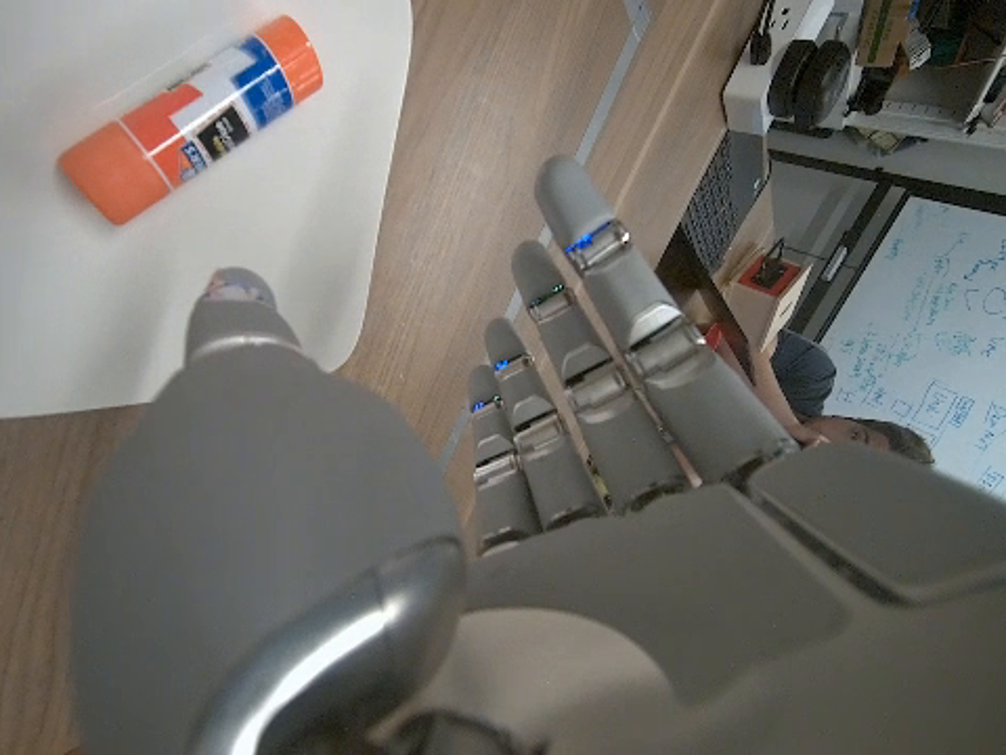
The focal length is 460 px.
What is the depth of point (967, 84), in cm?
155.5
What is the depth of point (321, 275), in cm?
26.7
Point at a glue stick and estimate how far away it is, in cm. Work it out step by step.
Pixel: (147, 154)
Edges: (85, 193), (311, 45)
Span in pixels = √((311 − 85)² + (193 − 45)²) = 270 px
Real span ≈ 10.0 cm
Distance from the camera = focal length × real span ÷ span in pixels = 460 × 10.0 ÷ 270 = 17.0 cm
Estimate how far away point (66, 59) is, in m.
0.166
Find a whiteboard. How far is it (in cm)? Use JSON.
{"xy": [975, 338], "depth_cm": 149.0}
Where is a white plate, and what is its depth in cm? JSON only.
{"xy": [3, 307], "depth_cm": 17.7}
